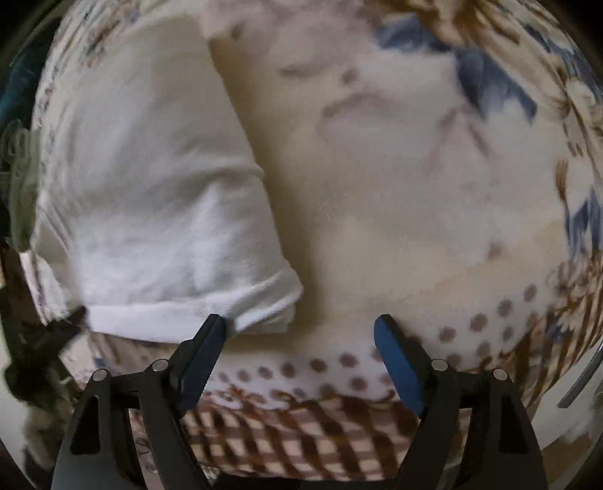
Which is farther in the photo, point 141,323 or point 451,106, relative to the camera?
point 141,323

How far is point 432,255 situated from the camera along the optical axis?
3.75 inches

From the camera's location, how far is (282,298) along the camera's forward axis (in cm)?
10.3

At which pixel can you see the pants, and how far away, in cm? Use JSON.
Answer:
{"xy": [151, 189], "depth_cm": 9.3}

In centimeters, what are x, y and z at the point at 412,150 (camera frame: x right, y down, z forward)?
(5.3, -4.8, 9.0)

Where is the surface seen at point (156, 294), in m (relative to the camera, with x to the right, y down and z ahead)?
(-0.079, 0.021, 0.115)

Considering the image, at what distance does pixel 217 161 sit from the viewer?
0.300ft

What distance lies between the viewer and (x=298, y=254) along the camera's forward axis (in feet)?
0.369

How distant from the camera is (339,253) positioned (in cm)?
10.7

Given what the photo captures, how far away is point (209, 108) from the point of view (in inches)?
3.49

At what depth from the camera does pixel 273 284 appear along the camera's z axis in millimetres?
100

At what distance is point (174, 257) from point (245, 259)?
0.129 ft

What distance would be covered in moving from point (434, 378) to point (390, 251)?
5.8 cm

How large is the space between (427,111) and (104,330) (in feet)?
0.837

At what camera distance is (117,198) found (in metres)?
0.095
